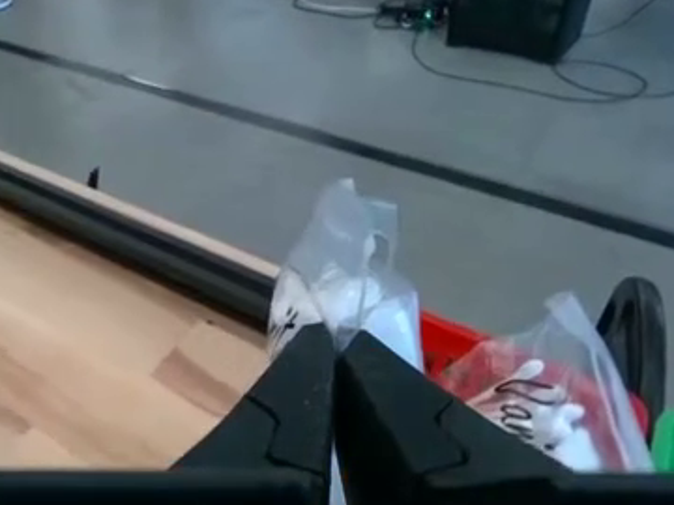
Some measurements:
> what's the real distance the spot at (92, 331) to the spot at (431, 53)
No need to be exact.
About 9 ft.
> Where along the depth axis is the spot at (285, 143), counting from the camera? No need to be exact.
About 7 ft.
> How far is the spot at (369, 60) from where the picture was taken? No need to be exact.
About 9 ft.
> How distant is the spot at (293, 182) from the spot at (281, 406)? No need to be exact.
About 6 ft.
> Looking at this photo, what's the depth of the spot at (293, 182)? No need to be exact.
About 6 ft.
> Give me the depth of the spot at (431, 53). No need to be exact.
About 9 ft.
